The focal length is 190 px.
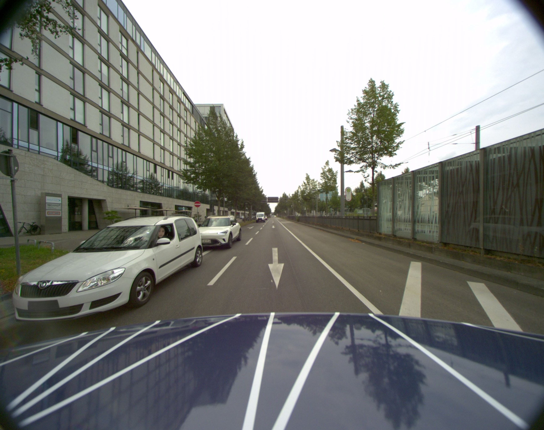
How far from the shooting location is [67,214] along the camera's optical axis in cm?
1754

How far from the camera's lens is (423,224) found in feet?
22.0

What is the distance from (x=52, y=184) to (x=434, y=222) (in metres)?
26.4

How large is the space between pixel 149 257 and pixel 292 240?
9331 millimetres

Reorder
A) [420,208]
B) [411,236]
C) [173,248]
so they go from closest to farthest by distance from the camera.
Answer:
[173,248] → [420,208] → [411,236]

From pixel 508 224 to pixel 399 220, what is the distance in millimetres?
3751

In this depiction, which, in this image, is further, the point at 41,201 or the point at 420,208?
the point at 41,201

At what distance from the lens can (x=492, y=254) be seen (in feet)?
15.3

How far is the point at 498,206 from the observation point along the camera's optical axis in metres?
4.60

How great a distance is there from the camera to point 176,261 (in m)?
4.64

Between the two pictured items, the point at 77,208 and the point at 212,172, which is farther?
the point at 77,208

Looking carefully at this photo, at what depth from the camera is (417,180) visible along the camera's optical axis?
706 cm

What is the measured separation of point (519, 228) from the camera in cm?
417

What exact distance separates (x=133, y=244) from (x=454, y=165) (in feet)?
31.2

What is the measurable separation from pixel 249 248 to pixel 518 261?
857 centimetres

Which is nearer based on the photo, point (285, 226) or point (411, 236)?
point (411, 236)

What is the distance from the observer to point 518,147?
165 inches

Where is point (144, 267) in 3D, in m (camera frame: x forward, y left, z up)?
(3.53, 2.38, -0.92)

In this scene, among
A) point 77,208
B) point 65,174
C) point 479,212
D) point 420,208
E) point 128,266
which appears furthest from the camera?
point 77,208

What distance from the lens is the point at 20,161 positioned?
14.3 metres

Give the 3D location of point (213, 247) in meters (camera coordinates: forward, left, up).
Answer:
(8.74, 2.70, -1.39)

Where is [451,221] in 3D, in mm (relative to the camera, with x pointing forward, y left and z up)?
(5772, -5404, -120)

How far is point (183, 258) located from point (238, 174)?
55.1 ft
